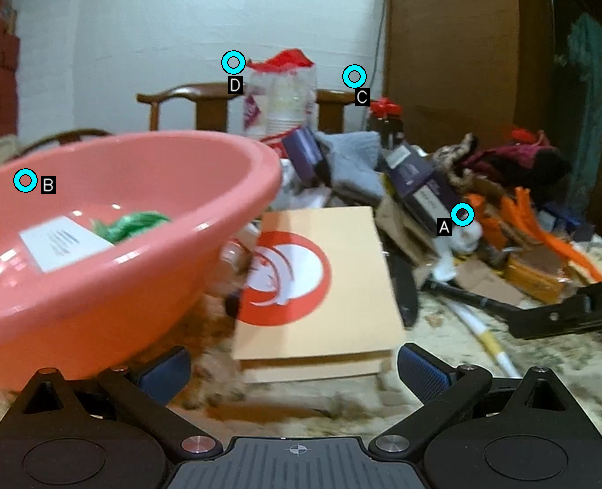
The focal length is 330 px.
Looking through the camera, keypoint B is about 27.7 centimeters away.
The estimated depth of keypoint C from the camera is 137.7 centimeters.
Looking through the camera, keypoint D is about 120.9 centimeters away.
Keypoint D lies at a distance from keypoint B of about 115.4 centimeters.
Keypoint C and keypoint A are 131.6 centimeters apart.
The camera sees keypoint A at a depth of 29.7 centimeters.
